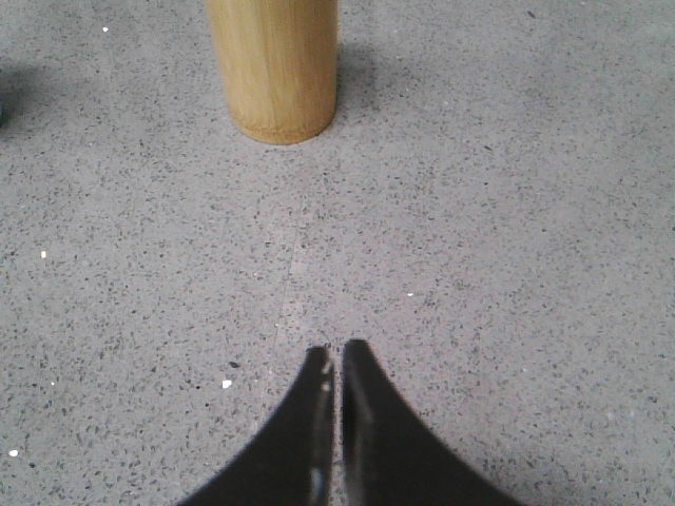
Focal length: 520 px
Q1. Can you tell how far the holder @ (272, 65) is from the camera? Measure in centimeters.
A1. 31.5

Q2. Is the surface at (656, 218) or the surface at (75, 469) the nearer one?
A2. surface at (75, 469)

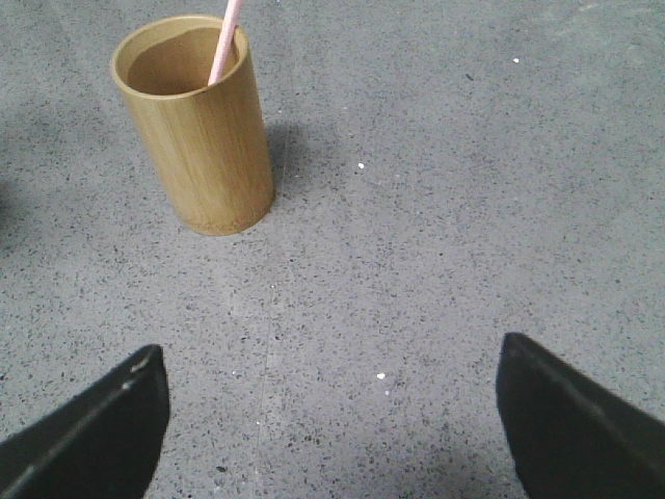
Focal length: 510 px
Q3. Can you tell how far the surface at (197, 386) is from the camera? Measure in centimeters.
A3. 31.7

Q4. Is the surface at (510, 63) or the surface at (306, 424) the nearer one?
A4. surface at (306, 424)

